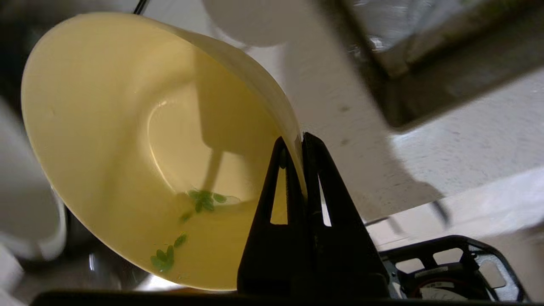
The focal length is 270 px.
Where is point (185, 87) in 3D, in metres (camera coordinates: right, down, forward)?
(-0.055, -0.041, 0.173)

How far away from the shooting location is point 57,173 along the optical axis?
162 millimetres

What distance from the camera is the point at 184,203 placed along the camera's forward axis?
0.669 ft

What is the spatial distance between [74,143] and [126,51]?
2.73 inches

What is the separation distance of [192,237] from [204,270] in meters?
0.027

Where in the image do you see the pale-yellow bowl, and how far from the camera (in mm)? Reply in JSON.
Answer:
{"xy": [106, 140], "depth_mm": 181}

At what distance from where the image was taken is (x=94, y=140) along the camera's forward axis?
0.176 meters

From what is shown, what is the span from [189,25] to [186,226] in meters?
0.244

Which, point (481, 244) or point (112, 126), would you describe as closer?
point (112, 126)

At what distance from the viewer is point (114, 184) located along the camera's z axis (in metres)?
0.187

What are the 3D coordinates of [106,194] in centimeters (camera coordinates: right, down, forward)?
(-11.1, 2.7, 18.2)

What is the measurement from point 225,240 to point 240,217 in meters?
0.018

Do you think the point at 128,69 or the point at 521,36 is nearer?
the point at 128,69

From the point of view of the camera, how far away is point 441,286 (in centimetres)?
35.8

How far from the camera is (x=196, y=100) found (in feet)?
0.573

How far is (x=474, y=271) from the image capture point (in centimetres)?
34.0

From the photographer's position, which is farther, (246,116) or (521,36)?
(521,36)

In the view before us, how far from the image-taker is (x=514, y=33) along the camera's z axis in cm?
26.3
